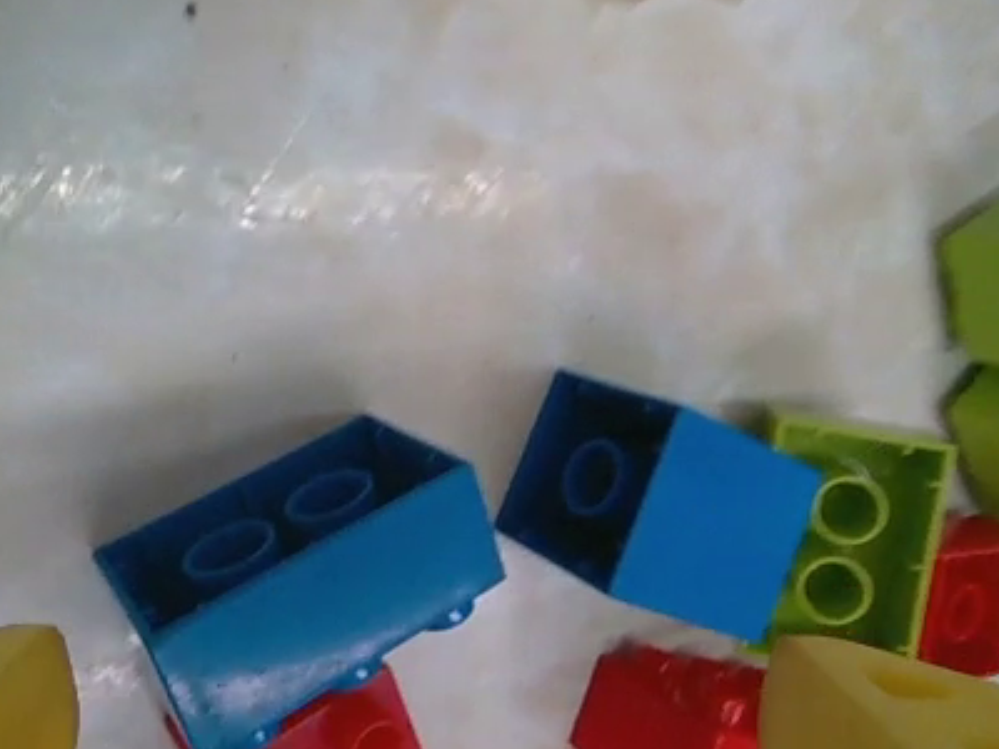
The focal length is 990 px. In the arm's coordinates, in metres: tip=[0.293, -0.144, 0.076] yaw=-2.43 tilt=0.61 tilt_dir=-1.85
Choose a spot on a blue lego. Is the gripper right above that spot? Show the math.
Blue lego: pixel (268, 595)
Where the gripper would land: (279, 564)
Error right in the image ~ -0.002 m
Error up in the image ~ -0.002 m
Image right, in the arm's axes = (cos(yaw), sin(yaw)) = (cos(-2.43), sin(-2.43)) = (-0.757, -0.653)
Image up, in the arm's axes = (-sin(yaw), cos(yaw)) = (0.653, -0.757)
Move = error right * image right + error up * image up = -0.002 * (-0.757, -0.653) + (-0.002) * (0.653, -0.757) = (0.000, 0.003) m
Goal = tip + move = (0.293, -0.144) + (0.000, 0.003) = (0.293, -0.141) m
Length of the move = sqrt(0.000**2 + 0.003**2) = 0.003 m
Lined up (within 0.02 m)? 0.003 < 0.02, so yes
